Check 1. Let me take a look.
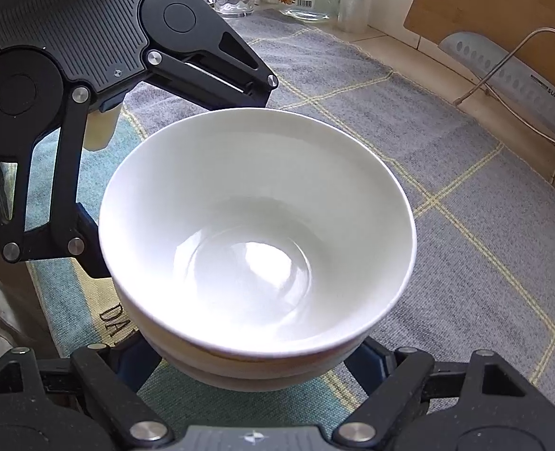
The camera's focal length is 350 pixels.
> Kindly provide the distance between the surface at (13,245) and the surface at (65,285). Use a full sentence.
The vector from the surface at (13,245) to the surface at (65,285) has a length of 10.0 cm.
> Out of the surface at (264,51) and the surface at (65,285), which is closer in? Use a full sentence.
Looking at the surface at (264,51) and the surface at (65,285), the camera sits closer to the surface at (65,285).
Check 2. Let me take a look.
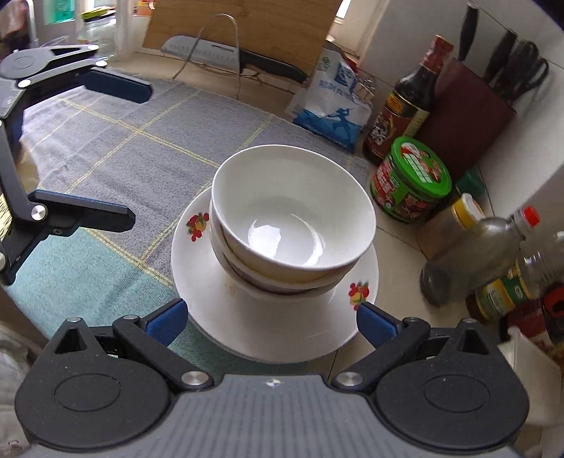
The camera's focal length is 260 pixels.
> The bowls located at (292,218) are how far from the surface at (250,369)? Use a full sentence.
The 3D distance between the surface at (250,369) and the bowls located at (292,218) comes to 13.2 cm.
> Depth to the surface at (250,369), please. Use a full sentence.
The depth of the surface at (250,369) is 20.5 cm.
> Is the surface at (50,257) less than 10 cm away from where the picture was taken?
no
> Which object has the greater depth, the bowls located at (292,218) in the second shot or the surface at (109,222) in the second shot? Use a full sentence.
When the bowls located at (292,218) in the second shot and the surface at (109,222) in the second shot are compared by camera distance, the farther is the bowls located at (292,218) in the second shot.
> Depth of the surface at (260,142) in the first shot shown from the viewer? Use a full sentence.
The distance between the lens and the surface at (260,142) in the first shot shown is 14.6 cm.
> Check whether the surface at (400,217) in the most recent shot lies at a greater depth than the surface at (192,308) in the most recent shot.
yes
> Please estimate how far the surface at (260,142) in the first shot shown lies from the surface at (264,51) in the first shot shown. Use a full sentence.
The distance of the surface at (260,142) in the first shot shown from the surface at (264,51) in the first shot shown is about 31.5 cm.
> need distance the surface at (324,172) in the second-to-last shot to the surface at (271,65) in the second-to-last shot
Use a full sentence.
The surface at (271,65) in the second-to-last shot lies at a distance from the surface at (324,172) in the second-to-last shot of about 28.1 cm.
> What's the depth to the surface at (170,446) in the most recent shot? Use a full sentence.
The distance between the camera and the surface at (170,446) in the most recent shot comes out to 3.2 cm.
